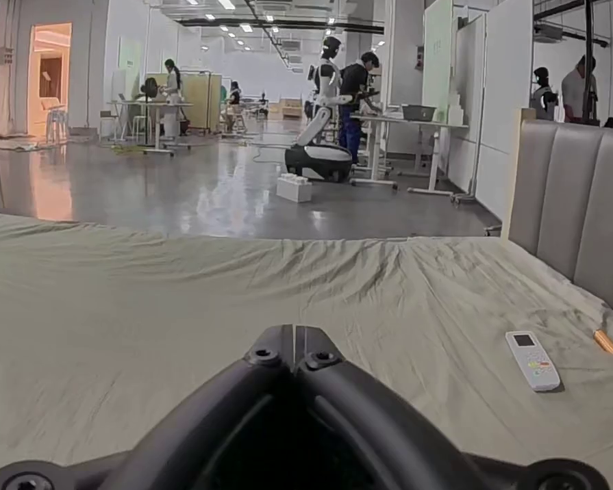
What's the depth of the point at x=333, y=135 in this frame?
Answer: 434 centimetres
Tell me how far into the scene the point at x=24, y=170 sits, measured from the camera.
Answer: 390 centimetres
Note to self: check how much farther the point at x=339, y=237 is from the camera than the point at x=530, y=230.
Answer: 162 centimetres
Give me the range from the camera to the point at x=212, y=74.
Answer: 631 centimetres
Estimate the distance from the camera to the point at x=285, y=76.
Answer: 644 centimetres
How far is the point at x=212, y=74 away from the point at x=351, y=91?
Answer: 351 centimetres
Estimate the camera's range to the point at x=351, y=91.
Answer: 393 centimetres
